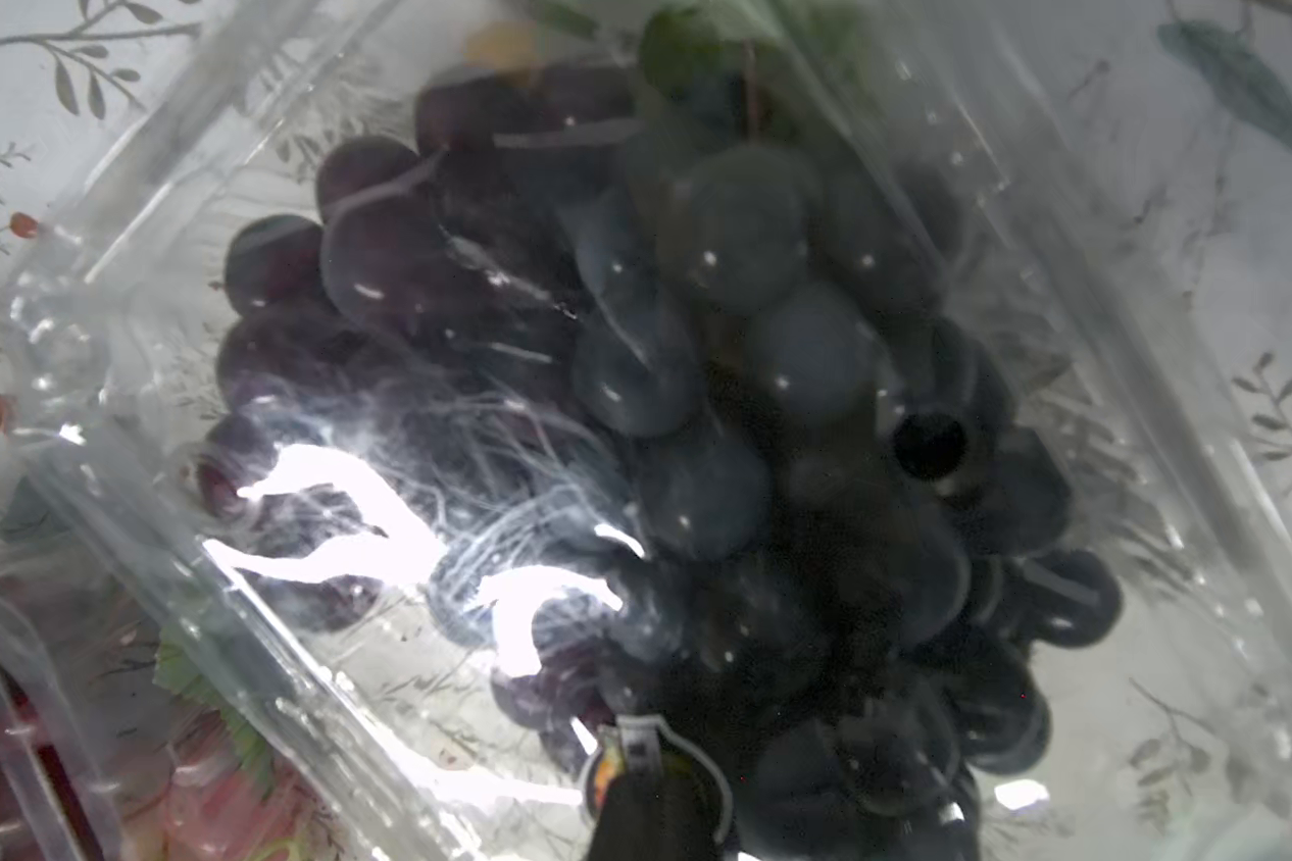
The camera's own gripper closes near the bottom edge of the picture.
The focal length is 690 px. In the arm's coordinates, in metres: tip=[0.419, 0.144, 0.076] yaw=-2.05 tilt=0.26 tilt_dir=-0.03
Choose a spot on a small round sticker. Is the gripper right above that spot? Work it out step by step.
Small round sticker: at (602, 773)
Where the gripper would land: (699, 592)
Gap right in the image ≈ -0.008 m
Gap up in the image ≈ 0.007 m, ignoring height (the point only appears below the landing spot because of the viewpoint)
Image right, in the arm's axes = (cos(yaw), sin(yaw)) = (cos(-2.05), sin(-2.05)) = (-0.461, -0.887)
Image up, in the arm's axes = (-sin(yaw), cos(yaw)) = (0.887, -0.461)
Move = gap right × image right + gap up × image up = -0.008 × (-0.461, -0.887) + 0.007 × (0.887, -0.461) = (0.010, 0.004) m
Goal = tip + move = (0.419, 0.144) + (0.010, 0.004) = (0.429, 0.148) m
Length of the move = √(0.010² + 0.004²) = 0.011 m
Lined up (within 0.02 m)? 0.011 < 0.02, so yes
